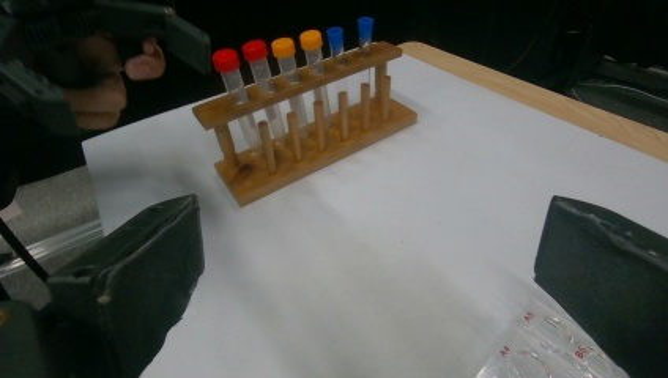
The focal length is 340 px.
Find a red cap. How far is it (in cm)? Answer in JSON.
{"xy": [226, 57], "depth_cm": 29.6}
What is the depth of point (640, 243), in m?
0.06
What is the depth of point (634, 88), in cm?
162.5
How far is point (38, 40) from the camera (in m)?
0.21
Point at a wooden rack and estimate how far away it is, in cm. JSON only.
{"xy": [263, 169], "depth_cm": 36.0}
